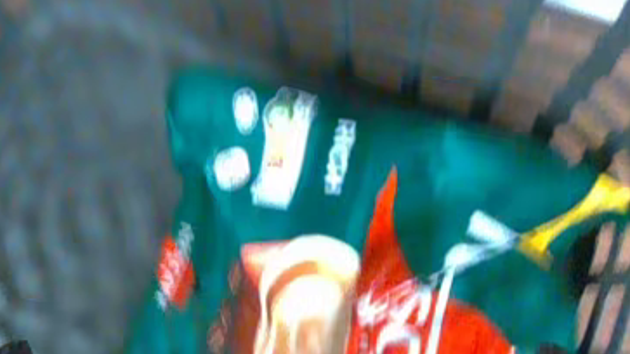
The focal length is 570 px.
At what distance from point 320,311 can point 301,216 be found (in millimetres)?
51

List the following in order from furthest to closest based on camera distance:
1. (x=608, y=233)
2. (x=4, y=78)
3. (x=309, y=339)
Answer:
(x=4, y=78) > (x=608, y=233) > (x=309, y=339)

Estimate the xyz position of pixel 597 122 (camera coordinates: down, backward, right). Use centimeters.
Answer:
(-2.4, -25.1, 12.3)

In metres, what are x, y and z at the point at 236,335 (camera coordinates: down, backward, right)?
(0.062, -0.218, -0.031)

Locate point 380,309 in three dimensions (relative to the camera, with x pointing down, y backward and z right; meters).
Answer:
(0.054, -0.233, 0.027)

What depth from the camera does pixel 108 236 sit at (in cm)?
31.3

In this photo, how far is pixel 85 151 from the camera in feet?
1.068

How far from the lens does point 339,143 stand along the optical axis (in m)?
0.260

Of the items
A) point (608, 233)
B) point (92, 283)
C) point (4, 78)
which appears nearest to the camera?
point (608, 233)

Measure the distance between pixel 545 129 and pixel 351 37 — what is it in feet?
0.351

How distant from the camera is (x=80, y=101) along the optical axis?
1.092 ft

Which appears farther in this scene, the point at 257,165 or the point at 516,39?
the point at 257,165

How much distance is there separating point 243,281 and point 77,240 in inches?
5.45

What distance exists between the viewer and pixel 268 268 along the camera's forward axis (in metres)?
0.221

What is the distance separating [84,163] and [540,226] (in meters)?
0.246

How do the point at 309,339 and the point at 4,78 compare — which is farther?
the point at 4,78

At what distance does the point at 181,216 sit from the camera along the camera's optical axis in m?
0.265

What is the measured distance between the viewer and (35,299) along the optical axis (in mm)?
310

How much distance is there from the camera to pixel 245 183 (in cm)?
25.6

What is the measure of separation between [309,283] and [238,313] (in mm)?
33

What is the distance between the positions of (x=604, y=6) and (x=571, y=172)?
8.2 cm

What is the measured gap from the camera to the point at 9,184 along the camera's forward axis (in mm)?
325

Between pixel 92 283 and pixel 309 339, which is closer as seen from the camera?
pixel 309 339
